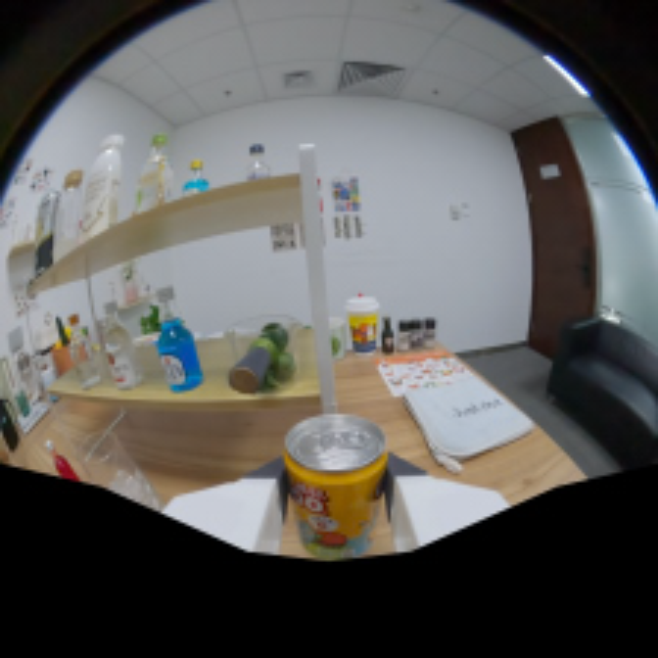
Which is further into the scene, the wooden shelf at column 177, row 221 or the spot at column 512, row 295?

the spot at column 512, row 295

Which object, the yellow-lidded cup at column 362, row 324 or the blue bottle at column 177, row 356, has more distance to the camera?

the yellow-lidded cup

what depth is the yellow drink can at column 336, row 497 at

93 mm

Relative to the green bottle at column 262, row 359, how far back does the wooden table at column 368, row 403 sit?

286 mm

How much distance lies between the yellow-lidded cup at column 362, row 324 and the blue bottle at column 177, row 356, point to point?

490 mm

